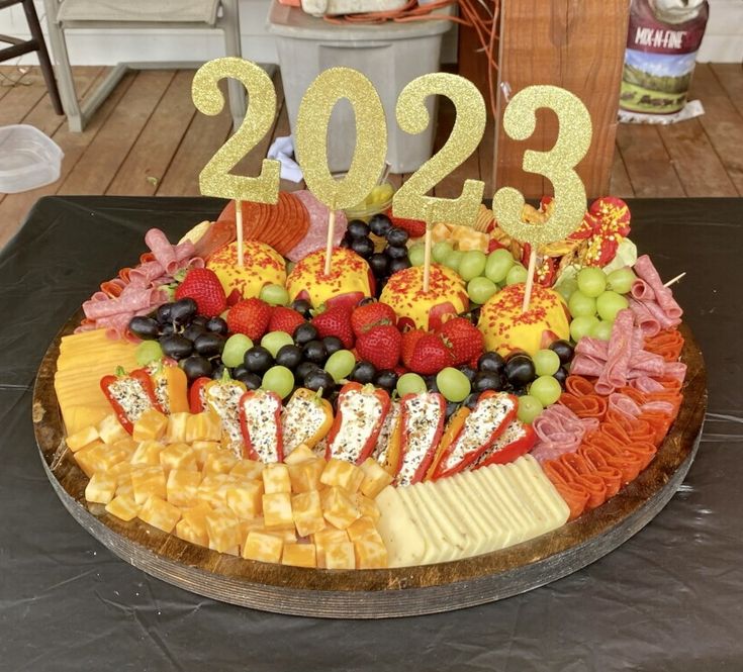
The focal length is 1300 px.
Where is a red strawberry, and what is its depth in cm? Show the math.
Position in the image: (203, 291)
Opposite edges: (186, 275), (222, 310)
Apparent size = sqrt((222 - 186)**2 + (310 - 275)**2) = 50 px
Actual size ~ 4.2 cm
Depth = focal length * actual size / apparent size = 1300 * 4.2 / 50 = 109.2 cm
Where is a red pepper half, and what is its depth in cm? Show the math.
Position in the image: (419, 435)
Opposite edges: (408, 484), (428, 392)
Apparent size = sqrt((428 - 408)**2 + (484 - 392)**2) = 94 px
Actual size ~ 7.0 cm
Depth = focal length * actual size / apparent size = 1300 * 7.0 / 94 = 96.8 cm
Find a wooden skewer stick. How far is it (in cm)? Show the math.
Position in the image: (330, 240)
Opposite edges: (327, 275), (334, 204)
Apparent size = sqrt((334 - 327)**2 + (275 - 204)**2) = 71 px
Actual size ~ 5.9 cm
Depth = focal length * actual size / apparent size = 1300 * 5.9 / 71 = 108.0 cm
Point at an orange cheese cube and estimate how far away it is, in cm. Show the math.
Position in the image: (222, 531)
Opposite edges: (218, 508), (227, 552)
Apparent size = sqrt((227 - 218)**2 + (552 - 508)**2) = 45 px
Actual size ~ 3.1 cm
Depth = focal length * actual size / apparent size = 1300 * 3.1 / 45 = 89.6 cm
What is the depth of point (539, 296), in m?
1.079
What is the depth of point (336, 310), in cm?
106.3
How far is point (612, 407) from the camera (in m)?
0.997
